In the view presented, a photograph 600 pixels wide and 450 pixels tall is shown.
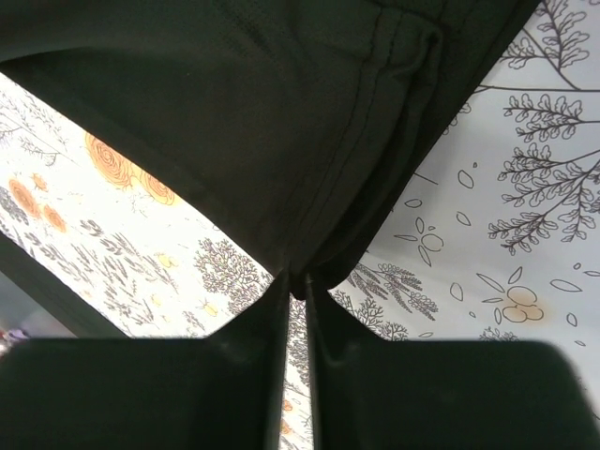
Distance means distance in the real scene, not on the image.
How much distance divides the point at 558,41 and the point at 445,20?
0.093ft

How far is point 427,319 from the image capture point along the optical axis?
16.3 cm

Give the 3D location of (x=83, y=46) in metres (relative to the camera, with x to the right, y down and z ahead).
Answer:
(-0.109, -0.092, 0.183)

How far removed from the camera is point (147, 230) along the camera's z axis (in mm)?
247

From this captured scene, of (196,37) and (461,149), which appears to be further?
(196,37)

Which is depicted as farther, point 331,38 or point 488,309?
point 488,309

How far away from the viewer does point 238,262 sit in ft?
0.70

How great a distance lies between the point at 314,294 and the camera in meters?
0.11

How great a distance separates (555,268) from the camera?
0.12 meters

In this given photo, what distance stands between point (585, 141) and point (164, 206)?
7.94 inches

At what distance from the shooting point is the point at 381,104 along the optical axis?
0.397 feet

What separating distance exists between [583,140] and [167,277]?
0.25 m

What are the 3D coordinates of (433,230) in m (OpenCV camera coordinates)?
(0.050, 0.000, 0.138)

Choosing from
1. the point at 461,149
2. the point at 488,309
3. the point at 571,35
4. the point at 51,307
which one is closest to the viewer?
the point at 571,35

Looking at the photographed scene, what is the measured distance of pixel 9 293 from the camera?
0.57 metres

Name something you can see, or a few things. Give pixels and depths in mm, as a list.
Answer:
- shirt (281,122): 148 mm

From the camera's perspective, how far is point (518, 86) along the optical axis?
0.332 feet

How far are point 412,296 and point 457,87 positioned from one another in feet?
0.29
